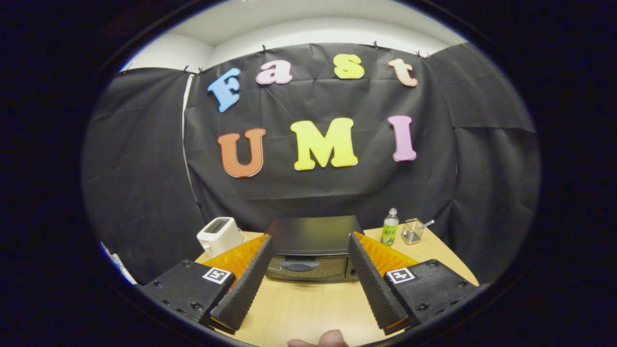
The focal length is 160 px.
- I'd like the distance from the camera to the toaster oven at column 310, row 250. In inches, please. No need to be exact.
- 15in
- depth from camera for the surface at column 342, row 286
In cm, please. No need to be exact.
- 38cm
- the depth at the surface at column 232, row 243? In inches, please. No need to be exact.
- 23in
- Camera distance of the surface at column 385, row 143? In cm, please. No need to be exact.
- 79cm
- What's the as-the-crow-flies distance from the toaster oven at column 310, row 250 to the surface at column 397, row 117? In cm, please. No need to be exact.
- 91cm
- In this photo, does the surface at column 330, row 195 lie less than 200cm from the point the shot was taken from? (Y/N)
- Y
